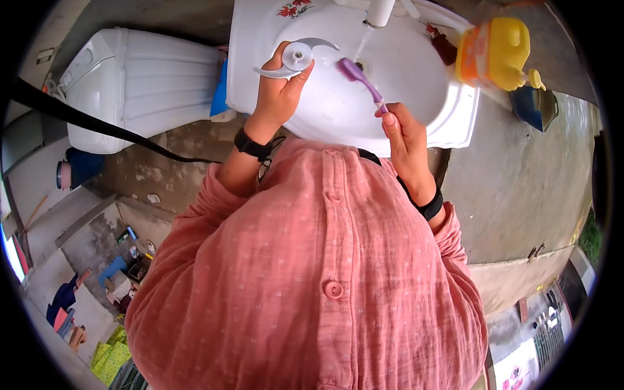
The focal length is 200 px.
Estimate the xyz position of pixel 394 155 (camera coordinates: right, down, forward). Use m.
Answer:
(0.119, -0.035, 0.243)

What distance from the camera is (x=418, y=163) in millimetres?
233

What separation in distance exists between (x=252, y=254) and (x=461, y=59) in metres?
0.511

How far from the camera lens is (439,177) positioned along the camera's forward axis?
1.114 meters

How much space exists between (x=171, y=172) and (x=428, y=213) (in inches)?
71.78

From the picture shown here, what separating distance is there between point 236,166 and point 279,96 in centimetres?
12.0

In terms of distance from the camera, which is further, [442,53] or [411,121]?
[442,53]

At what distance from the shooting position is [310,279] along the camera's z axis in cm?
14.8

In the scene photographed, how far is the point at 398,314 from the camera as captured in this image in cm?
12.4

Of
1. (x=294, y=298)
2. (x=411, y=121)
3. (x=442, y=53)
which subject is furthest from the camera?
(x=442, y=53)

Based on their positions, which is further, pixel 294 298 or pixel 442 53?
pixel 442 53

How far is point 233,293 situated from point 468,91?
1.905 feet

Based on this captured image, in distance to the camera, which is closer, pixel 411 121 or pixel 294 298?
pixel 294 298

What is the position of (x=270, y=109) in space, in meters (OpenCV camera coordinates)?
(-0.042, -0.090, 0.235)

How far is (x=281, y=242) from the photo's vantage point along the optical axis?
16.2cm

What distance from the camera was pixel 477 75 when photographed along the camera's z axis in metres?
0.228

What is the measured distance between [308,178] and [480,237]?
1914 mm

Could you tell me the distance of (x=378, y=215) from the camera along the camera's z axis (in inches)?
7.50

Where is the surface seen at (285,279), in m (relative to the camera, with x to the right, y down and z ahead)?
(-0.015, 0.079, 0.147)

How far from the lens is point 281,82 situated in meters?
0.211

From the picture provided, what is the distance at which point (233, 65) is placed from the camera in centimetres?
38.8

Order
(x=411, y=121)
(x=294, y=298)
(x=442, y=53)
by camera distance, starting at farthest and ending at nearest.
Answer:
1. (x=442, y=53)
2. (x=411, y=121)
3. (x=294, y=298)

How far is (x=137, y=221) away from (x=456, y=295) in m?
2.444
